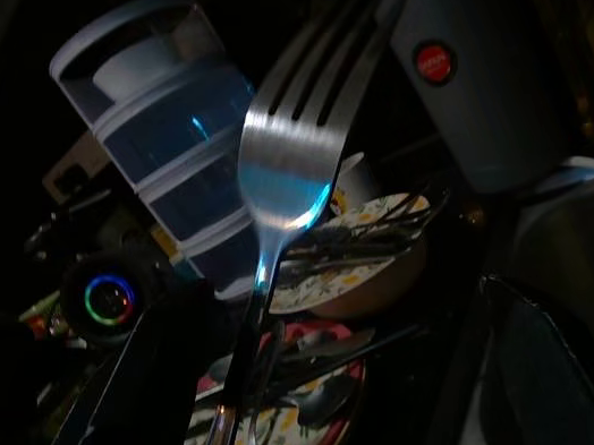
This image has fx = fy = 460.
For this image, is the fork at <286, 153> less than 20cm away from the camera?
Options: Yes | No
Yes

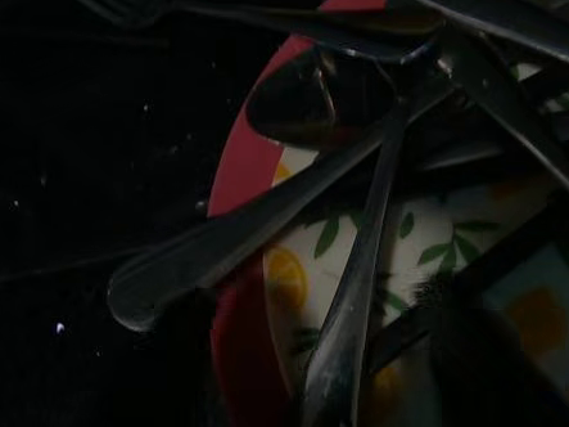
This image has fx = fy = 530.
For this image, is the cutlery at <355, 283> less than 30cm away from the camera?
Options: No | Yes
Yes

